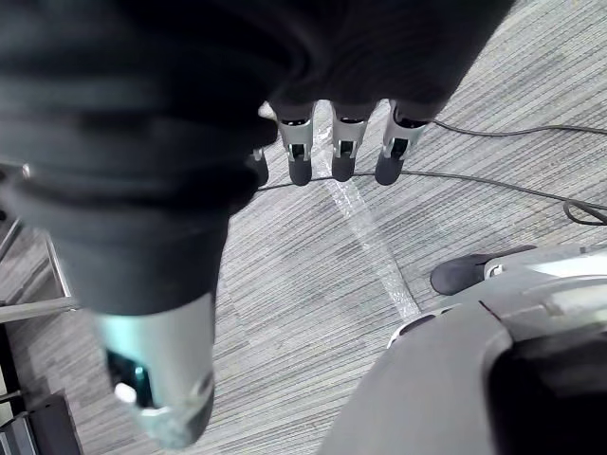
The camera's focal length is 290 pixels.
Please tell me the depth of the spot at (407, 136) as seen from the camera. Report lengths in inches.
5.3
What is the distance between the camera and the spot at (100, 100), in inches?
1.6
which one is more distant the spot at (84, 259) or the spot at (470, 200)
spot at (470, 200)
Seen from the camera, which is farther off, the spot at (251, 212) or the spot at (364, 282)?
spot at (251, 212)
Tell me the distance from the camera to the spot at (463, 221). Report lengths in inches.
21.3
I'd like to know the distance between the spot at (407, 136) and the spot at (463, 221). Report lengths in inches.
19.1
